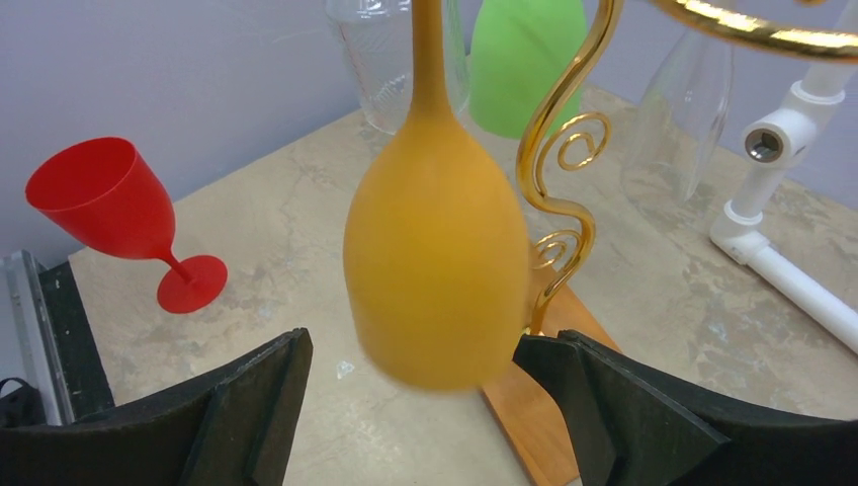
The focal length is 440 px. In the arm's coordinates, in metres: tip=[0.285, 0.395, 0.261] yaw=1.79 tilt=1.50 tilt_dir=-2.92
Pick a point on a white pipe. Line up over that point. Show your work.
White pipe: at (776, 268)
Going straight down, the gripper lands: below the picture
Offset right in the picture ≈ 0.306 m
Offset up in the picture ≈ 0.187 m
Picture right, in the arm's axes = (cos(yaw), sin(yaw)) = (cos(1.79), sin(1.79)) = (-0.217, 0.976)
Picture up, in the arm's axes = (-sin(yaw), cos(yaw)) = (-0.976, -0.217)
Move = offset right × picture right + offset up × picture up = 0.306 × (-0.217, 0.976) + 0.187 × (-0.976, -0.217) = (-0.249, 0.258) m
New position = tip + move = (0.285, 0.395) + (-0.249, 0.258) = (0.036, 0.653) m
Length of the move = √((-0.249)² + 0.258²) = 0.359 m
Lined up before moving (within 0.02 m)? 0.359 ≥ 0.02, so no
